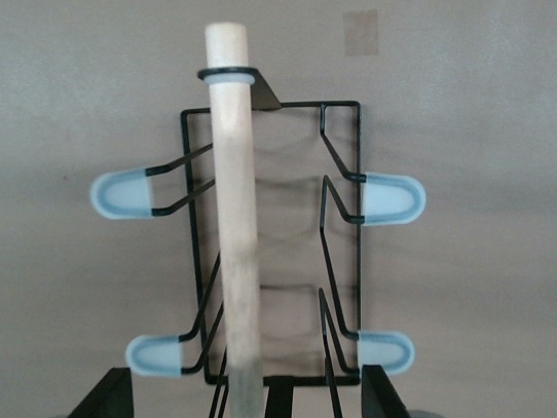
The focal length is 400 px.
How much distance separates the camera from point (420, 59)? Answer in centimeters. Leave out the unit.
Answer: 28.6
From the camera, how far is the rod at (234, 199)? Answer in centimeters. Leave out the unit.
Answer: 13.0
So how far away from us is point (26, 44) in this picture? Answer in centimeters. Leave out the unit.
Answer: 30.1
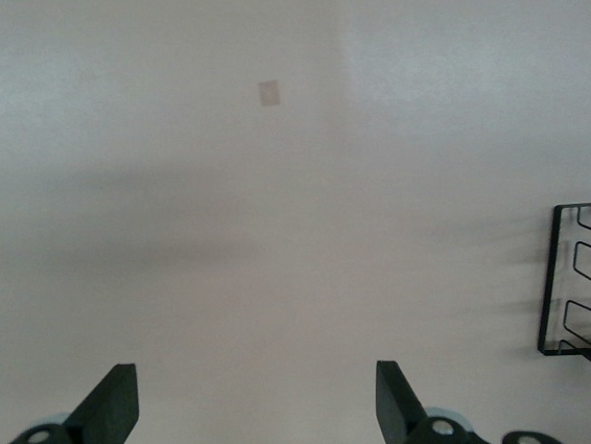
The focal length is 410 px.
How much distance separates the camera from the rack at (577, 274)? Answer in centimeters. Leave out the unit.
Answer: 58.5
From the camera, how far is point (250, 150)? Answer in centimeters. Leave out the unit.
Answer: 52.2
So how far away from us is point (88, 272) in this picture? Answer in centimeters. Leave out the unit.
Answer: 55.2
